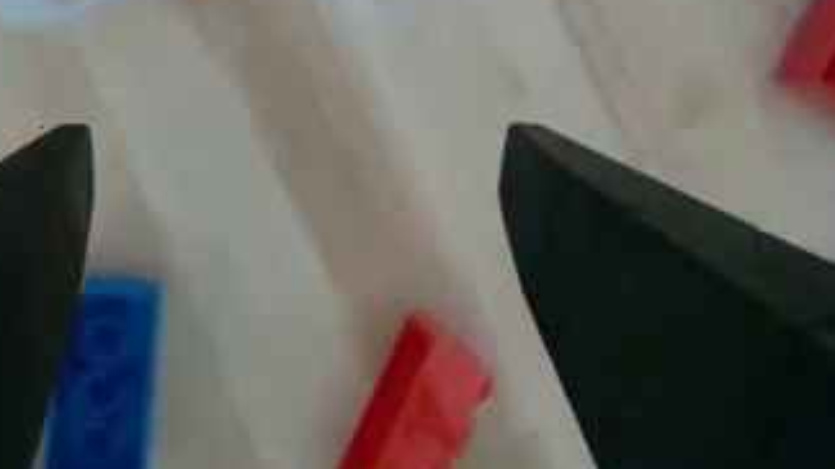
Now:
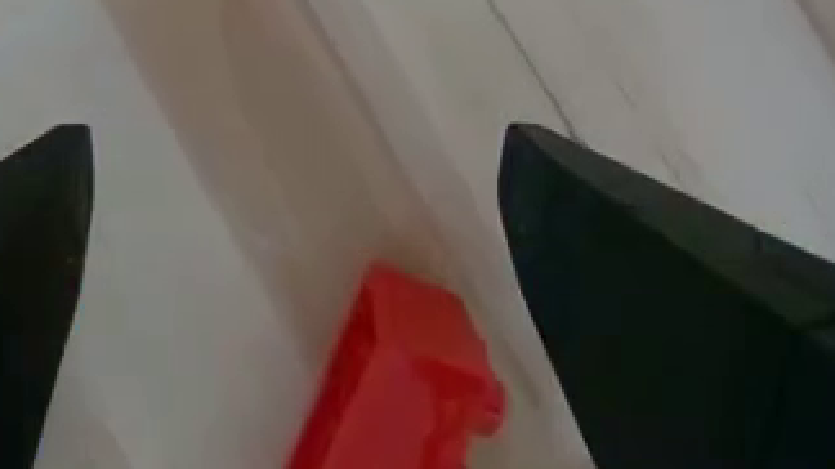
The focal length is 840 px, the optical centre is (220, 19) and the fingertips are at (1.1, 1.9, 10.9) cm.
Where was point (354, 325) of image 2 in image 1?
[397, 355]
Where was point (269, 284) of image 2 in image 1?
[349, 326]
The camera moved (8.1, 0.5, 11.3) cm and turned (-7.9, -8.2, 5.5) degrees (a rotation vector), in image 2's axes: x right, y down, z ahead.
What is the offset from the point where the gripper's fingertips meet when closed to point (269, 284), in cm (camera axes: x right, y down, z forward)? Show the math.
Match in image 1: (349, 326)
Lens distortion: small
With the camera's turn undone = (349, 326) rotated by (7.9, 8.2, -5.5) degrees = (492, 189)
Parallax in x = 492 − 269 = 223 px
Pixels from centre = 492 − 220 = 272 px
Depth = (focal length × move right − pixels from centre × move ahead) ÷ parallax = (840 × 8.1 − 272 × 11.3) ÷ 223 = (6804 − 3073.6) ÷ 223 = 3730.4 ÷ 223 = 16.7 cm
Right of the camera = (x − centre x) × depth ÷ focal length = (269 − 220) × 16.7 ÷ 840 = 1.0 cm
Down from the camera = (y − centre y) × depth ÷ focal length = (284 − 19) × 16.7 ÷ 840 = 5.3 cm
Offset = (right, down, depth) − fingertips = (1.0, 5.3, 16.7) − (1.1, 1.9, 10.9) = (-0.1, 3.4, 5.8) cm
Between the fingers? no
